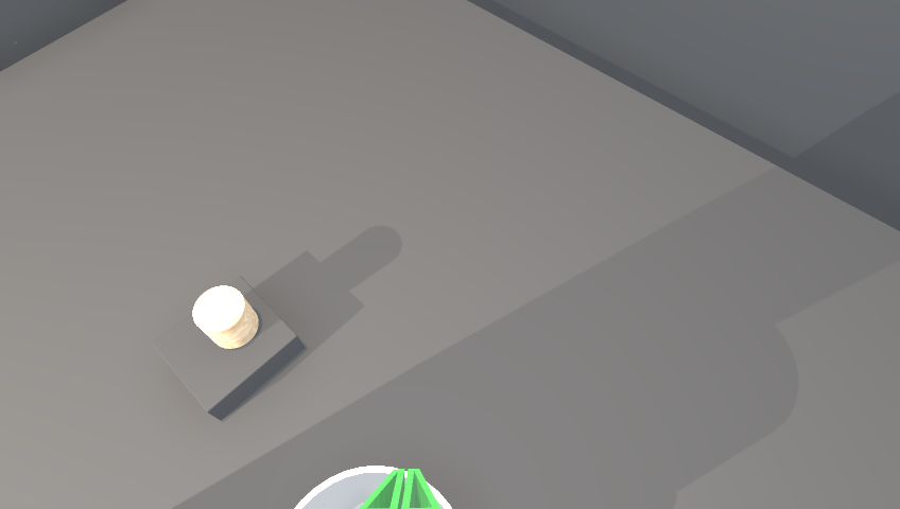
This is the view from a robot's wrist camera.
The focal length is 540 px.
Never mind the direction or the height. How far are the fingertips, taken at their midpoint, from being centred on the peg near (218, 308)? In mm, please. about 187 millimeters
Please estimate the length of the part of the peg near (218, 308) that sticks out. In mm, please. about 31 millimeters
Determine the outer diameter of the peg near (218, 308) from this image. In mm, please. about 33 millimeters
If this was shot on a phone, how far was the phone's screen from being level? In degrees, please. about 29°
